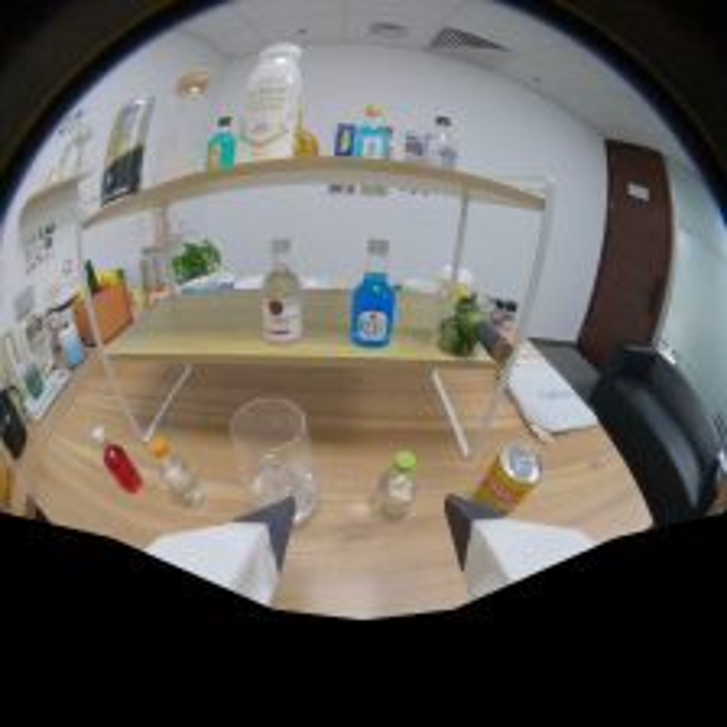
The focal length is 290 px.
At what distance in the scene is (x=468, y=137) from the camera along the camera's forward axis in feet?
4.723

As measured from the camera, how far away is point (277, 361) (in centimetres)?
25.5

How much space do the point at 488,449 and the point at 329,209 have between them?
1876mm

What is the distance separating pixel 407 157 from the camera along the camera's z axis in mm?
1553

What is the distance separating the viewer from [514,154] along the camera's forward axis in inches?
58.18

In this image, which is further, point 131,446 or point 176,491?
point 131,446

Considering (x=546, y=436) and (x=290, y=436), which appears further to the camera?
(x=546, y=436)

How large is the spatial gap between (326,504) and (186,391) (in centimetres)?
32.6

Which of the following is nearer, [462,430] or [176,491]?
[176,491]

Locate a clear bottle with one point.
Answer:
(280, 296)

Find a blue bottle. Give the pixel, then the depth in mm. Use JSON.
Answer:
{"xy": [374, 300], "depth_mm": 244}

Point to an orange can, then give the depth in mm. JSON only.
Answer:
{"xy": [511, 475], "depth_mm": 224}

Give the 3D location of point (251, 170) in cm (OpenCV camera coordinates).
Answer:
(-8.3, -14.5, 16.0)

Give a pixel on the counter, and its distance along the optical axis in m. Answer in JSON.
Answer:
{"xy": [374, 559], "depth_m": 0.237}

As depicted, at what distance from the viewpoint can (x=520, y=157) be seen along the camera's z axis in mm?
1485

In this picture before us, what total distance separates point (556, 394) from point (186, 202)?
6.891ft

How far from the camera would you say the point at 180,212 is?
1307mm

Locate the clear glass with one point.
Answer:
(274, 462)

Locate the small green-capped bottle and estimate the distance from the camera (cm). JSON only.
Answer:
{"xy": [394, 485], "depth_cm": 23.8}

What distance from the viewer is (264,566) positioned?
79 mm

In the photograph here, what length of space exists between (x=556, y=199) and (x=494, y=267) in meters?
0.936

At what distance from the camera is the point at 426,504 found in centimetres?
29.6

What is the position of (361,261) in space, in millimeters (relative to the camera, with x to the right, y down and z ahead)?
(-13, -760, 1972)
